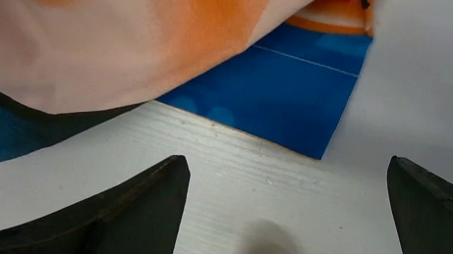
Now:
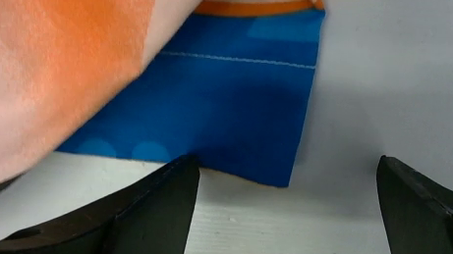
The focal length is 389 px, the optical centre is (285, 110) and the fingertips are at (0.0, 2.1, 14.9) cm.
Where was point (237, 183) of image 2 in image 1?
[280, 151]
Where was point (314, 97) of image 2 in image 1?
[352, 99]
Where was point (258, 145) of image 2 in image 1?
[304, 125]
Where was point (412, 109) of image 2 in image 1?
[421, 123]
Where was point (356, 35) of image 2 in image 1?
[391, 60]
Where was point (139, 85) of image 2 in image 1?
[229, 64]
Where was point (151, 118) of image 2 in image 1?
[230, 90]
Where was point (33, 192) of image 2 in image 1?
[124, 128]
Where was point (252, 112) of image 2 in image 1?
[305, 100]
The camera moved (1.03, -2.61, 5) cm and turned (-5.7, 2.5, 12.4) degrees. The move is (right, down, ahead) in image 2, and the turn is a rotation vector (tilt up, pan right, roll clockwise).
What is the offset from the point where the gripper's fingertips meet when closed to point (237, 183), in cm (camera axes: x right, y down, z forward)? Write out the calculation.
Match in image 1: (280, 151)
Lens distortion: small
With the camera's turn undone = (280, 151) rotated by (5.7, -2.5, -12.4) degrees = (268, 114)
Disparity in y = 114 - 183 = -69 px
Pixels from centre = 114 - 110 = 4 px
Depth = (focal length × move down - pixels from centre × move ahead) / disparity = (389 × (-2.61) - 4 × 5) / (-69) = (-1015.29 - 20) / (-69) = -1035.29 / (-69) = 15.0 cm
Right of the camera = (x - centre x) × depth / focal length = (237 - 285) × 15.0 / 389 = -1.9 cm
Down from the camera = (y - centre y) × depth / focal length = (183 - 110) × 15.0 / 389 = 2.8 cm
From the fingertips = (right, down, depth) - fingertips = (-1.9, 2.8, 15.0) - (0.0, 2.1, 14.9) = (-1.9, 0.7, 0.1) cm
Would closing now pinch that exact spot? yes
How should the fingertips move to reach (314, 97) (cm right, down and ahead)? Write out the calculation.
Match in image 1: (352, 99)
Lens distortion: small
With the camera's turn undone = (352, 99) rotated by (5.7, -2.5, -12.4) degrees = (327, 48)
Disparity in y = 48 - 97 = -49 px
Pixels from centre = 48 - 110 = -62 px
Depth = (focal length × move down - pixels from centre × move ahead) / disparity = (389 × (-2.61) - (-62) × 5) / (-49) = (-1015.29 - (-310)) / (-49) = -705.29 / (-49) = 14.4 cm
Right of the camera = (x - centre x) × depth / focal length = (314 - 285) × 14.4 / 389 = 1.1 cm
Down from the camera = (y - centre y) × depth / focal length = (97 - 110) × 14.4 / 389 = -0.5 cm
From the fingertips = (right, down, depth) - fingertips = (1.1, -0.5, 14.4) - (0.0, 2.1, 14.9) = (1.1, -2.6, -0.5) cm
Would closing now pinch that exact spot? no
